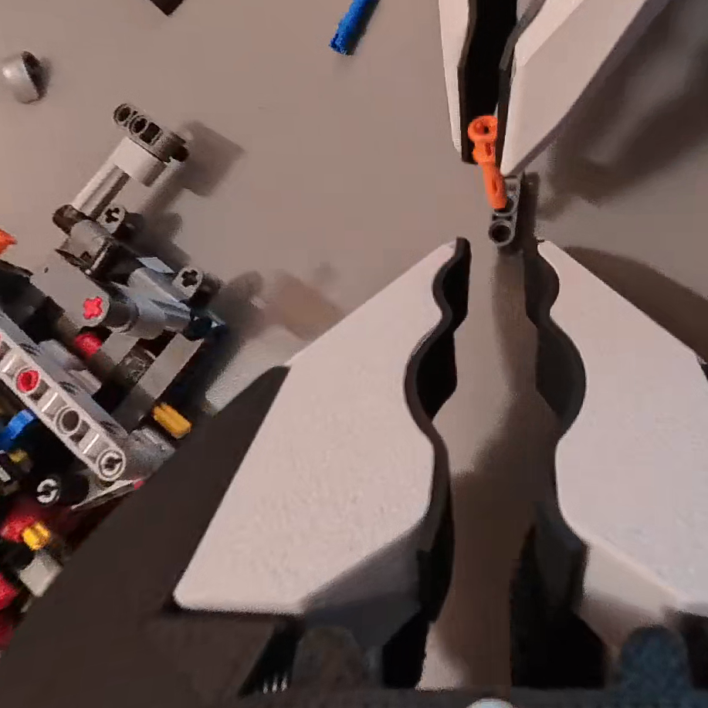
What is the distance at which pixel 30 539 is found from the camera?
16.3cm

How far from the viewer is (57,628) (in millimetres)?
71

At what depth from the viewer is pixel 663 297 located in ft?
0.47

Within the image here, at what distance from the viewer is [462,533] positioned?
0.15 metres

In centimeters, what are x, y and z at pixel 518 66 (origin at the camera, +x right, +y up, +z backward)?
(3.1, 5.4, -11.0)

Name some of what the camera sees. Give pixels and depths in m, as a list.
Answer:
- pin [482, 133]: 0.128 m
- small dark grey beam [508, 218]: 0.157 m

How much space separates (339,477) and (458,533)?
0.08 meters

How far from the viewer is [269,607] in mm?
68

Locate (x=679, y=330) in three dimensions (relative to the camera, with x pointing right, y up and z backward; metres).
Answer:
(0.082, 0.006, -0.142)

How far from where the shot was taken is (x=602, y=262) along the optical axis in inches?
5.96

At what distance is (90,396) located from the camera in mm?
183

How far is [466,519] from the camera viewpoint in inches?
6.06
